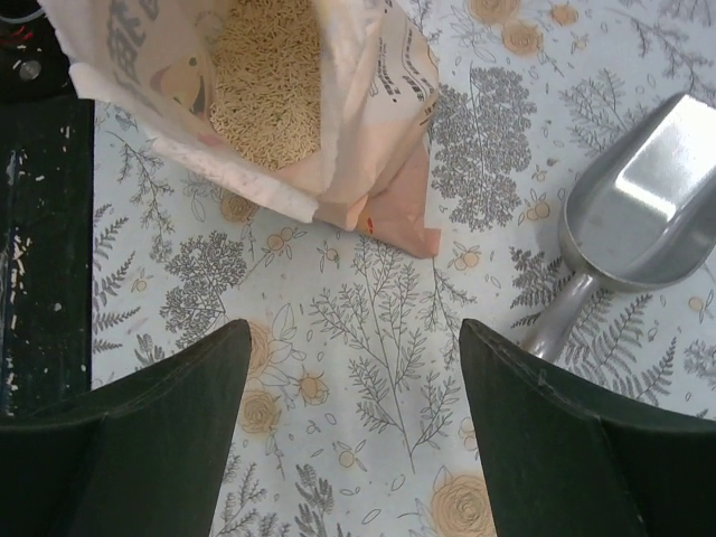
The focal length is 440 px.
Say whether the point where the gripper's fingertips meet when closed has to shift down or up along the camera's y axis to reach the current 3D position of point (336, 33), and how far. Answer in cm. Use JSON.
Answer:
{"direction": "up", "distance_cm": 9.6}

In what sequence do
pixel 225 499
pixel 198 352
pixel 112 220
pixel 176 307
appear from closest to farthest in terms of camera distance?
pixel 198 352 < pixel 225 499 < pixel 176 307 < pixel 112 220

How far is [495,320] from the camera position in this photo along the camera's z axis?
281mm

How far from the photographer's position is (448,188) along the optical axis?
0.308 metres

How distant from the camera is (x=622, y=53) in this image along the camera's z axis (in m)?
0.322

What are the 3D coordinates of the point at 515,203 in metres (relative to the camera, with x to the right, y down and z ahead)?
(0.107, -0.048, 0.300)

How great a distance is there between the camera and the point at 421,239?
292 mm

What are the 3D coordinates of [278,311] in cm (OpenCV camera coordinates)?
(-5.4, 2.6, 29.8)

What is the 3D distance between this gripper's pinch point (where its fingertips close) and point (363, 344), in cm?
13.9

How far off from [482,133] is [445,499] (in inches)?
9.62

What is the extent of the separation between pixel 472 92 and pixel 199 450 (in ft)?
1.018

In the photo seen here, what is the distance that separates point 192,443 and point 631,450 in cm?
8.6

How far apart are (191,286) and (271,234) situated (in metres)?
0.067

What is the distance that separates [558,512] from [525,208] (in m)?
0.250

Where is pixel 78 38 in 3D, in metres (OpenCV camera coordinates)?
(-0.091, -0.076, 0.141)

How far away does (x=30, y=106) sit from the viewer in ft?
1.220

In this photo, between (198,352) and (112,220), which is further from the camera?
(112,220)

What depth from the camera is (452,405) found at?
270 mm

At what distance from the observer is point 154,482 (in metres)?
0.081

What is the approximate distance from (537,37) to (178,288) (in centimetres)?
32.7

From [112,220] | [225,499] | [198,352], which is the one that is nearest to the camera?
[198,352]

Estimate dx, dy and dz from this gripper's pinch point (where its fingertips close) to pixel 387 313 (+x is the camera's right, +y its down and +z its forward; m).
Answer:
(0.021, 0.007, 0.140)

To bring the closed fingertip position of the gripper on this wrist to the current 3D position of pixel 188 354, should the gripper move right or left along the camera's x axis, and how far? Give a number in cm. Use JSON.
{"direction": "left", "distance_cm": 4.1}

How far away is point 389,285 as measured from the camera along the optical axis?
29.4cm

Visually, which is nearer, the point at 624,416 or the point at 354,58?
the point at 624,416

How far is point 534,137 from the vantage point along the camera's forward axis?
12.26 inches
